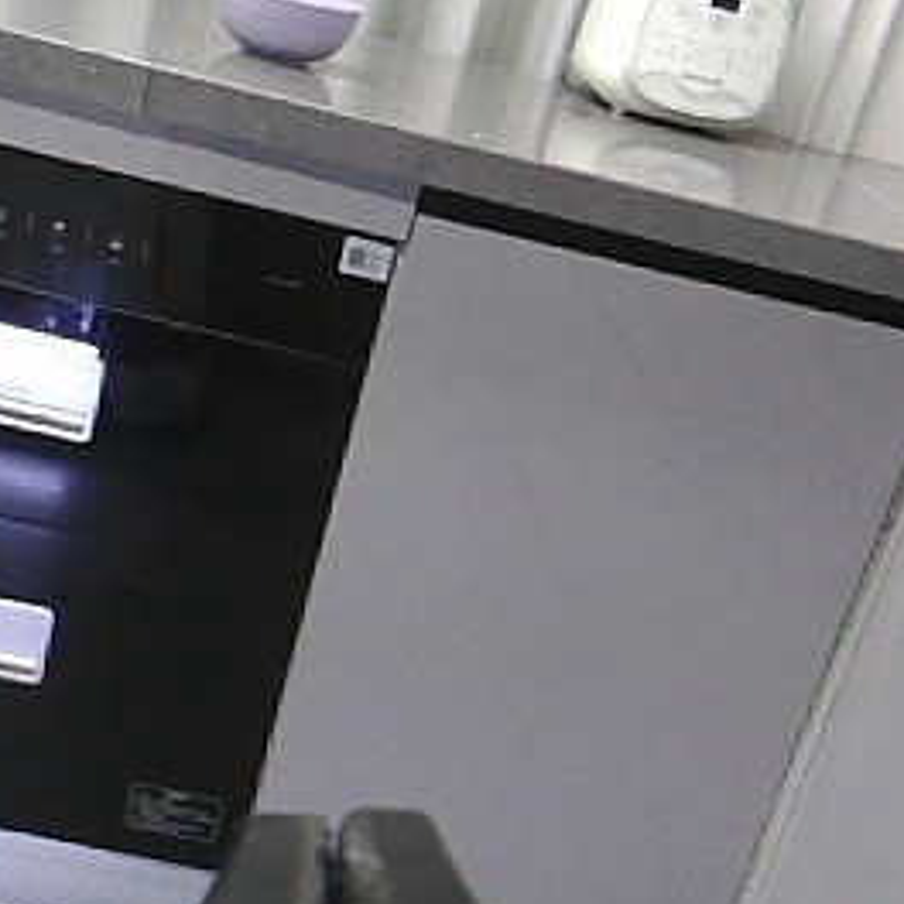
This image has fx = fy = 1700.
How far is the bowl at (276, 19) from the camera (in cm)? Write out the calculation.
True size ≈ 11.7 cm
Opposite edges: (216, 3), (345, 37)
Size in the image = √((345 − 216)² + (37 − 3)²) = 133 px
Depth = focal length × true size ÷ size in the image = 1700 × 11.7 ÷ 133 = 149.5 cm
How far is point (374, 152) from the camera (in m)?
1.352
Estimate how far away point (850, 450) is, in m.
1.466
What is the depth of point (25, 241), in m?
1.394
